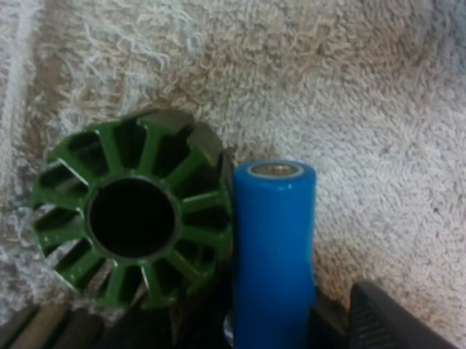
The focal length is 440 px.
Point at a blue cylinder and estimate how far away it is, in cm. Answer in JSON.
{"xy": [274, 289], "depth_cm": 9.6}
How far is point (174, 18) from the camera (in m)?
0.118
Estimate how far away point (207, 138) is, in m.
0.104
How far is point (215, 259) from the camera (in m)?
0.093
